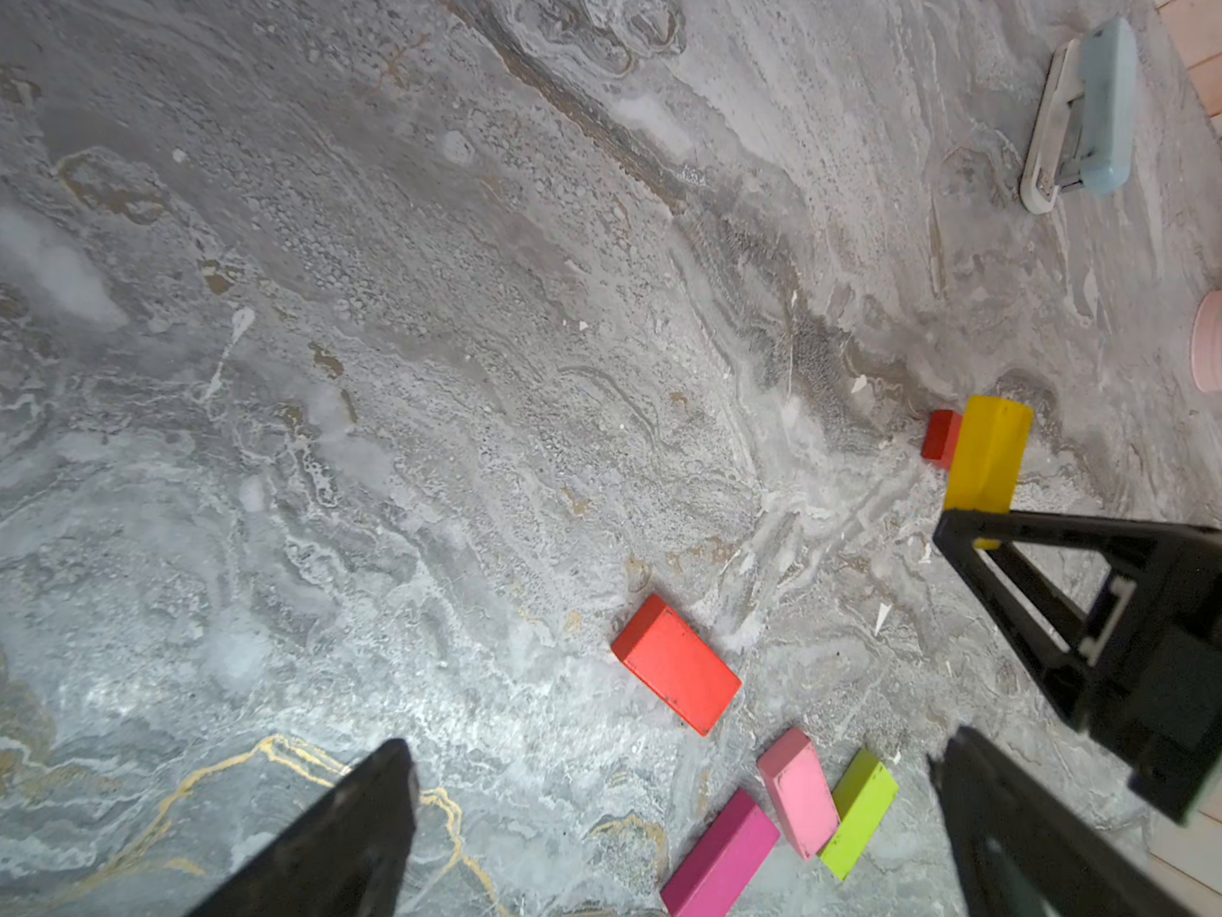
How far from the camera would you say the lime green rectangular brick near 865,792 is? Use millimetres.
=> 301 mm
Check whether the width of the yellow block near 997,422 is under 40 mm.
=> Yes
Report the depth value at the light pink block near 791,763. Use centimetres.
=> 27.1 cm
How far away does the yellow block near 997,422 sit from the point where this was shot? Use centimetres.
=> 20.3 cm
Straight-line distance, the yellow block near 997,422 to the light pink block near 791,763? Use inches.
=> 7.2 in
